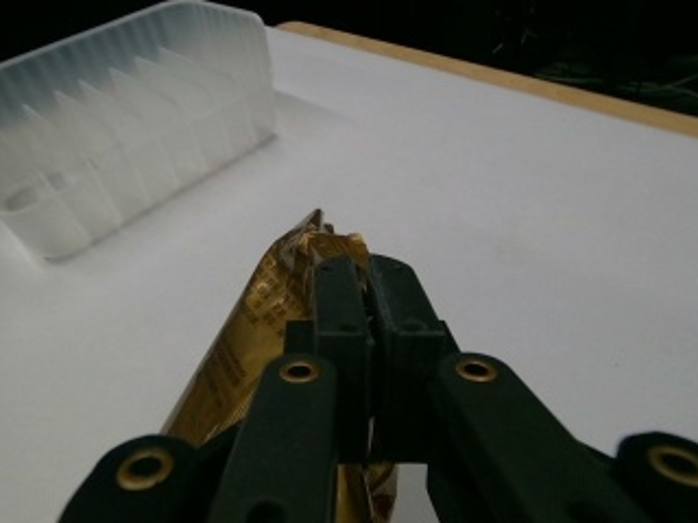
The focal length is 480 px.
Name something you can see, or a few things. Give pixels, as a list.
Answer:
- gold packet (256, 327)

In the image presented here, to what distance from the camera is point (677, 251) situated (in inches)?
10.95

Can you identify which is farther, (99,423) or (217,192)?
(217,192)

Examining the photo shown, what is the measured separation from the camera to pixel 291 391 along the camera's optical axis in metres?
0.07

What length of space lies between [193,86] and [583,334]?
0.40 m

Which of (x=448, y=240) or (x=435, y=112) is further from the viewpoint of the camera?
(x=435, y=112)

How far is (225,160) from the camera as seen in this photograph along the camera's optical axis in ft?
1.23

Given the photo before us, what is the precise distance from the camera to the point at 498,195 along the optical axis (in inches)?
12.83

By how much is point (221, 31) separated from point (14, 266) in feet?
0.84

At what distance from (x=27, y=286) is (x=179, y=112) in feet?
0.74

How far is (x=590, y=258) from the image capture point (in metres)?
0.28

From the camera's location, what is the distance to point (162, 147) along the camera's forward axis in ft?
1.06

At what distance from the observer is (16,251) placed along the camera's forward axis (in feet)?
1.08

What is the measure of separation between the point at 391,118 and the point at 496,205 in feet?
0.45

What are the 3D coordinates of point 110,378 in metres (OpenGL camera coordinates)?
(-0.129, -0.063, -0.247)

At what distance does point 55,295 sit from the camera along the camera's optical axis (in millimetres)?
295

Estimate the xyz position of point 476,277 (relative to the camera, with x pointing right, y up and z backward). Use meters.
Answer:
(0.072, -0.009, -0.276)

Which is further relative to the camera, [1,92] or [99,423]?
[1,92]
